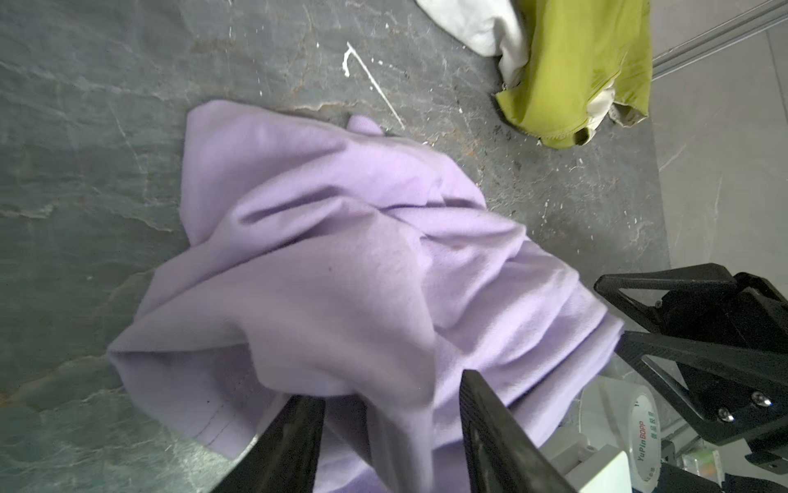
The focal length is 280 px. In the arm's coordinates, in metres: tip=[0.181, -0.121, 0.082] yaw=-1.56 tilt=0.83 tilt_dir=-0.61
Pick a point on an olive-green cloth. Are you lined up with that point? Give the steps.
Olive-green cloth: pixel (589, 36)
Going straight down, the gripper lands at: (392, 393)
Gap right in the image ≈ 0.235 m
Gap up in the image ≈ 0.258 m
Image right, in the arm's axes = (cos(yaw), sin(yaw)) = (cos(-1.56), sin(-1.56)) = (0.011, -1.000)
Image up, in the arm's axes = (-sin(yaw), cos(yaw)) = (1.000, 0.011)
Move = gap right · image right + gap up · image up = 0.235 · (0.011, -1.000) + 0.258 · (1.000, 0.011) = (0.261, -0.232) m
Target = tip + move = (0.181, -0.121) + (0.261, -0.232) = (0.442, -0.353) m
Distance to move = √(0.261² + (-0.232)²) = 0.349 m
Lined up (within 0.02 m)? 0.349 ≥ 0.02, so no
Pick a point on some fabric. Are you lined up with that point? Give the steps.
Fabric: pixel (485, 23)
Going straight down, the gripper lands at: (392, 393)
Gap right in the image ≈ 0.136 m
Gap up in the image ≈ 0.257 m
Image right, in the arm's axes = (cos(yaw), sin(yaw)) = (cos(-1.56), sin(-1.56)) = (0.011, -1.000)
Image up, in the arm's axes = (-sin(yaw), cos(yaw)) = (1.000, 0.011)
Move = gap right · image right + gap up · image up = 0.136 · (0.011, -1.000) + 0.257 · (1.000, 0.011) = (0.258, -0.133) m
Target = tip + move = (0.181, -0.121) + (0.258, -0.133) = (0.439, -0.254) m
Distance to move = √(0.258² + (-0.133)²) = 0.290 m
Lined up (within 0.02 m)? 0.290 ≥ 0.02, so no
